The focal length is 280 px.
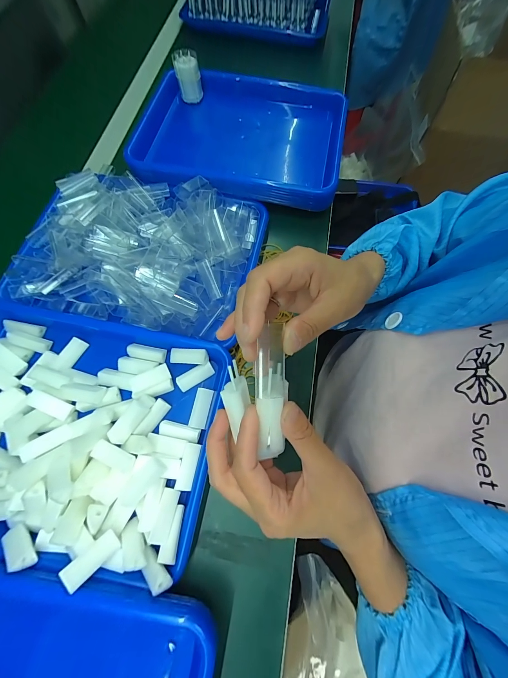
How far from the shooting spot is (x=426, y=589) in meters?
0.245

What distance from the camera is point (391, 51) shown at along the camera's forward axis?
3.036 ft

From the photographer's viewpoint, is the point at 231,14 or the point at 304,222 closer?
the point at 304,222

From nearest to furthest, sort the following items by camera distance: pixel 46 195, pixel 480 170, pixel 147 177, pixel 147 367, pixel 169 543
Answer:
pixel 169 543 < pixel 147 367 < pixel 147 177 < pixel 480 170 < pixel 46 195

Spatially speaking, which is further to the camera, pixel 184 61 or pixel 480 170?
pixel 480 170

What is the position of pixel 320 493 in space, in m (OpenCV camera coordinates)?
(0.048, 0.105, 0.201)

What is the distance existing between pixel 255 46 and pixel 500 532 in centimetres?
95.0

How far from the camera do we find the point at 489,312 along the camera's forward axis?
19.2 centimetres

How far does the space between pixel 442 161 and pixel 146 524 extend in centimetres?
118.5

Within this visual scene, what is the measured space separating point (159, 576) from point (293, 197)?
0.470 m

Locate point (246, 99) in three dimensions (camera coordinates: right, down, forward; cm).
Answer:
(-1.1, -43.4, 47.3)

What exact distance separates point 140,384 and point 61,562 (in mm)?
175

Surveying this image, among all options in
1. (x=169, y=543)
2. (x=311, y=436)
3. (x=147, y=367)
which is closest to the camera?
(x=311, y=436)

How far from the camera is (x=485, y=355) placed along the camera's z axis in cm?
19.3

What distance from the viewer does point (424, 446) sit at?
8.58 inches

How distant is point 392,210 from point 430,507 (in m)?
0.769

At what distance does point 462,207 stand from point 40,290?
527 mm

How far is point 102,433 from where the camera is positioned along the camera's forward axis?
319 mm

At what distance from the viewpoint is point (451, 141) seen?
79.1 centimetres

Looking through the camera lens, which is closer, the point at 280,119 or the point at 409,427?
the point at 409,427

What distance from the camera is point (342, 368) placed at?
38.1 cm

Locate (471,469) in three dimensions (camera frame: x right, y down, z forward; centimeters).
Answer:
(14.8, 8.7, 18.9)

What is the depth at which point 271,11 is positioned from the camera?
583mm
